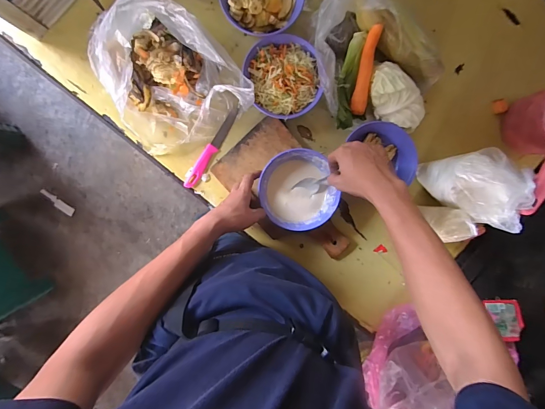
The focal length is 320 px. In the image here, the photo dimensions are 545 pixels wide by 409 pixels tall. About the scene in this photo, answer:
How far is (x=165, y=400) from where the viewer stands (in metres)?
0.25

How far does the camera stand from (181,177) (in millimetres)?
635

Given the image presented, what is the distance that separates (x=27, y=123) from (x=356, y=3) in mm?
1522

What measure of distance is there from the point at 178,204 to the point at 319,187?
1.00 m

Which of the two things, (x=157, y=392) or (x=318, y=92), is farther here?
(x=318, y=92)

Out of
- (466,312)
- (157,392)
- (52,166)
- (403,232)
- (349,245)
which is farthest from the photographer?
(52,166)

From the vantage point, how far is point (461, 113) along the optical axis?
69.7cm

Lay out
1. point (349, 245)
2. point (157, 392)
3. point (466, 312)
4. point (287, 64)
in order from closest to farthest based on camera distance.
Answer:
point (157, 392), point (466, 312), point (287, 64), point (349, 245)

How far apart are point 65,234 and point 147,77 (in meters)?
1.18

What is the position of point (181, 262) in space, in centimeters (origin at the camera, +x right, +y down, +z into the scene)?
(-12.3, 7.9, 43.7)

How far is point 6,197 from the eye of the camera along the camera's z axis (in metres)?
1.43

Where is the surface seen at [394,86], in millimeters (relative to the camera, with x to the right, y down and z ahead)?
(218, -209, 564)

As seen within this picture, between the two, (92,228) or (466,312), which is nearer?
(466,312)

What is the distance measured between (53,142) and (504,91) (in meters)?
1.65

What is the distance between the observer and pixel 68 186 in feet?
4.71

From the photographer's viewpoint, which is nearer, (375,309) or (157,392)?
(157,392)

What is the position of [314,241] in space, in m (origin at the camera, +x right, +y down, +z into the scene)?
(0.088, 0.076, 0.659)

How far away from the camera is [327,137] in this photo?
0.65 meters

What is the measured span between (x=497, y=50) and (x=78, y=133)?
1.54m

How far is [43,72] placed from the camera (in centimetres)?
62.1

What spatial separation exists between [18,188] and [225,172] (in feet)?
4.27

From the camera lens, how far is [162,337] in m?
0.38

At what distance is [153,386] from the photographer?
0.26 metres
